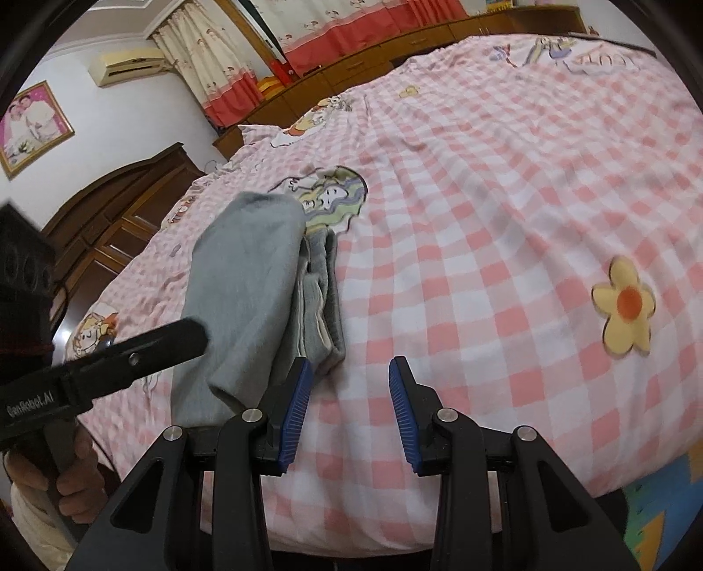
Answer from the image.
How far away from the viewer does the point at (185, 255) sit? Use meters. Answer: 0.552m
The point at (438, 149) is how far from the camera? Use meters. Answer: 0.259m
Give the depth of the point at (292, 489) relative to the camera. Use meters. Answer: 0.128m
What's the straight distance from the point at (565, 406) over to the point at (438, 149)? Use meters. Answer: 0.273m
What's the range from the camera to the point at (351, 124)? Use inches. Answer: 18.0in
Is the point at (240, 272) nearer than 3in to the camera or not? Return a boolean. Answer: false
